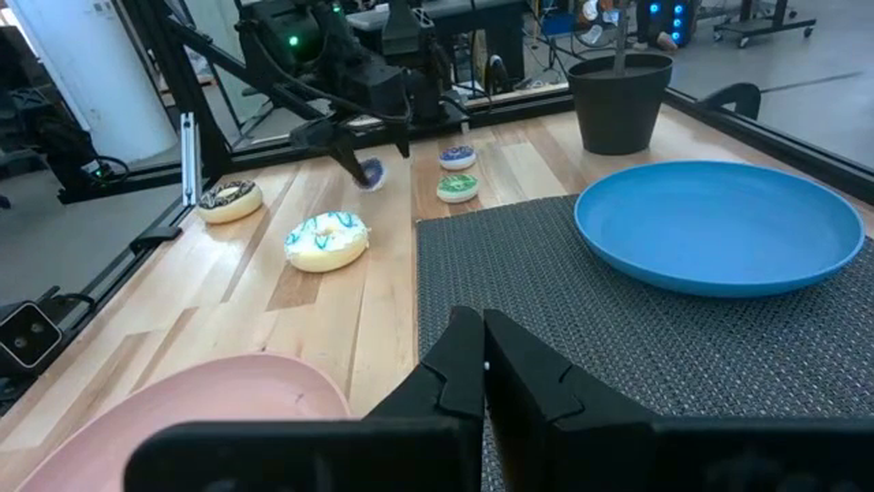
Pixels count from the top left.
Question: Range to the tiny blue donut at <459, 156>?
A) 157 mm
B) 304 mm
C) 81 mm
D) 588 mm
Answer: D)

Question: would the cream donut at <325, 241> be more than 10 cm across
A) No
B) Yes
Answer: A)

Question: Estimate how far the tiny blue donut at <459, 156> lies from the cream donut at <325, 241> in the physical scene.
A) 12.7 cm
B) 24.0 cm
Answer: B)

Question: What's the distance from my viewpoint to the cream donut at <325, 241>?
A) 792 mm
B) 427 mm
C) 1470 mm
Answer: B)

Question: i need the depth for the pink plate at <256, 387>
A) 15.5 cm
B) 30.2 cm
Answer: B)

